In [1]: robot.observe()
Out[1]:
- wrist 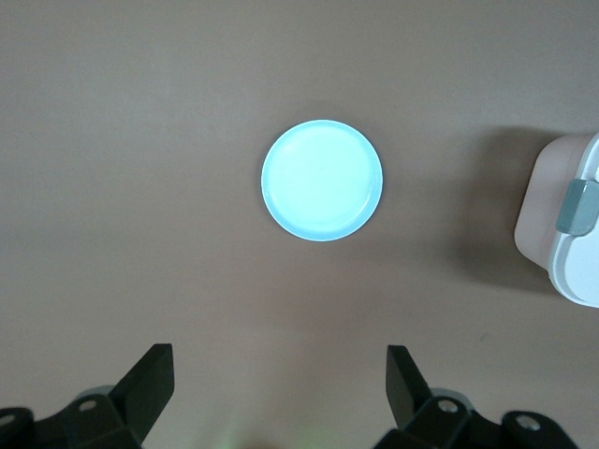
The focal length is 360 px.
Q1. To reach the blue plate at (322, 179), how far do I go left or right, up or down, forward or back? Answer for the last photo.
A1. Right by 4.1 cm, up by 10.2 cm, forward by 41.3 cm

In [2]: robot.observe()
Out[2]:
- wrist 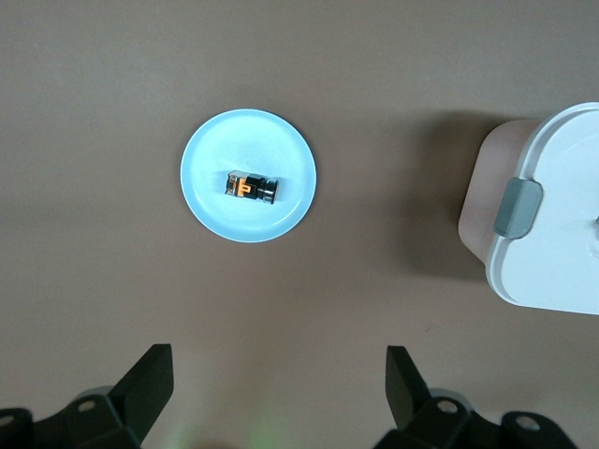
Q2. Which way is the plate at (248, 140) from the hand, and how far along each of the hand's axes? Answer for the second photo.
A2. Left by 6.4 cm, up by 15.2 cm, forward by 34.4 cm

